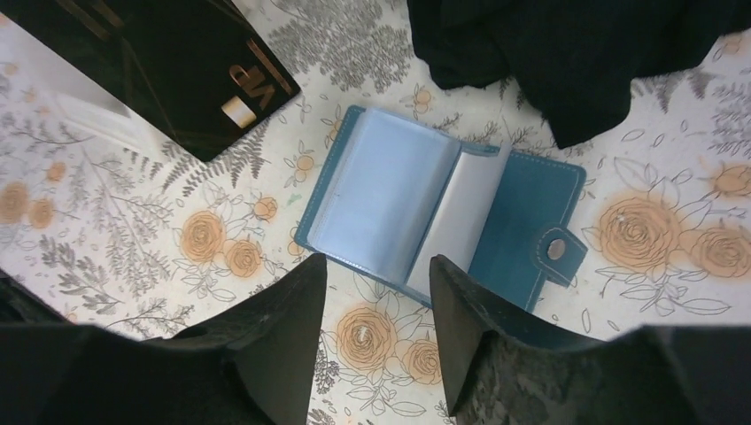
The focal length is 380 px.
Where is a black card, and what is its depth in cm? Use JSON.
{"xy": [173, 53], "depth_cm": 13.4}
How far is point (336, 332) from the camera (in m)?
0.251
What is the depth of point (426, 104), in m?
0.258
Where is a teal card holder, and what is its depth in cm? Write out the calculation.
Location: (423, 195)
Endpoints: (317, 182), (581, 259)
Size in the image = √((581 - 317)² + (259 - 182)²) = 275 px
Actual size ≈ 16.6 cm
Depth = focal length × actual size / size in the image = 380 × 16.6 / 275 = 22.9 cm
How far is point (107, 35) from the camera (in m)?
0.123
